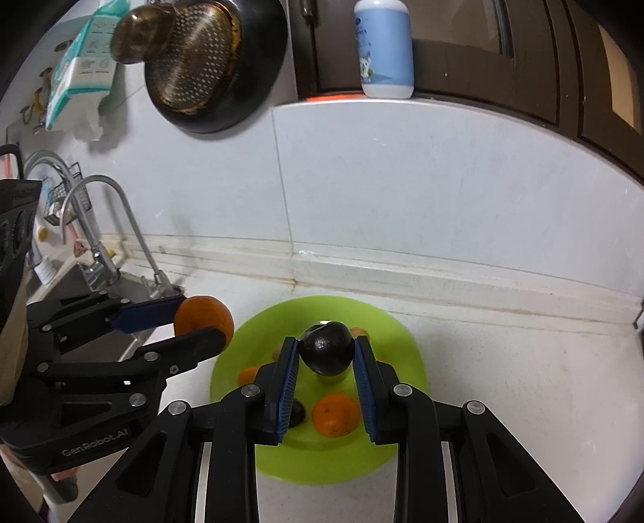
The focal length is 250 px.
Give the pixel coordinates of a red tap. Not in view.
How far does the camera sit from the curved tap at pixel x=132, y=220 (centimeters)? Number only. 27.8
What depth does the camera see the spot at x=190, y=176 at (centimeters)? Number only. 31.8
Is the dark avocado at pixel x=327, y=352 more distant from the camera than 6 cm? Return a boolean. True
What is the depth value of the spot at x=283, y=302 (centimeters)? Number only. 30.7
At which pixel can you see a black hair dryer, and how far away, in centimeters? Not in the image.
Can you tell if the plate at pixel x=403, y=342 is more than 10 cm away from the camera? Return a boolean. True
